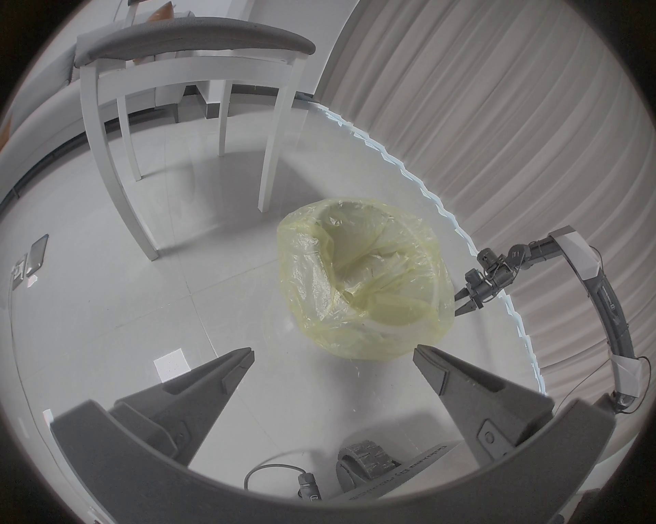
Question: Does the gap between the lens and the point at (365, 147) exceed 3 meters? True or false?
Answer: False

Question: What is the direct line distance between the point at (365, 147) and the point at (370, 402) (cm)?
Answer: Around 155.6 centimeters

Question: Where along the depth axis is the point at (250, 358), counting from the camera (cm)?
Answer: Around 8.9 centimeters

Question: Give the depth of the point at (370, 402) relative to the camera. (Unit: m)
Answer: Around 0.348 meters

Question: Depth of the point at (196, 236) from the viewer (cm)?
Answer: Around 38.7 centimeters

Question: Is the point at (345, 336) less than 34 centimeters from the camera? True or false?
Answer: True

